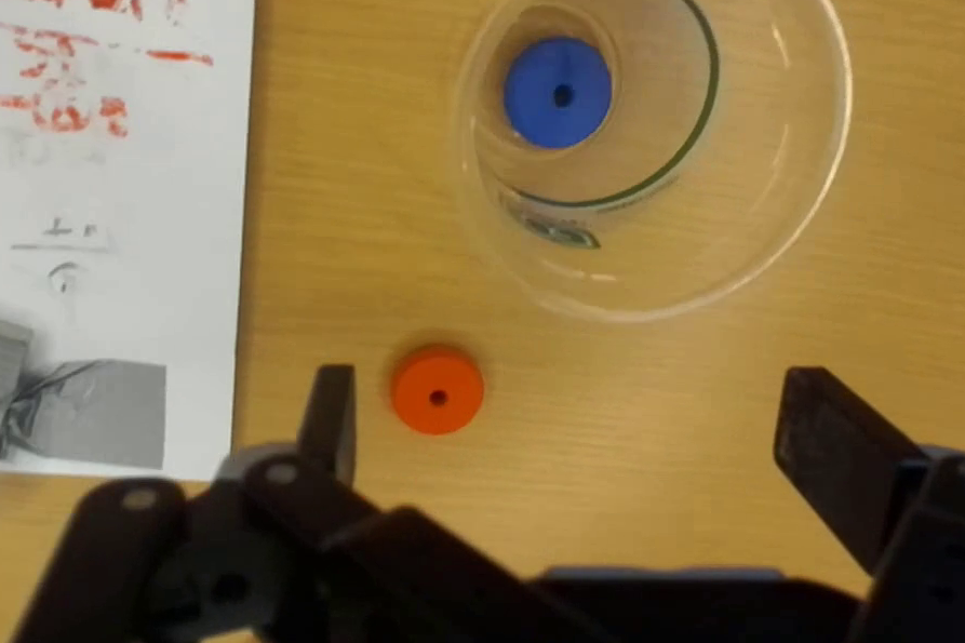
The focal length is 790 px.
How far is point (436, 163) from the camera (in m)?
0.29
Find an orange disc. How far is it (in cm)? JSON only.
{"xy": [439, 380], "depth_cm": 30.9}
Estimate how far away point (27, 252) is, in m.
0.28
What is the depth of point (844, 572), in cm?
38.2
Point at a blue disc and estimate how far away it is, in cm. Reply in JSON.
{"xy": [559, 89], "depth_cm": 27.1}
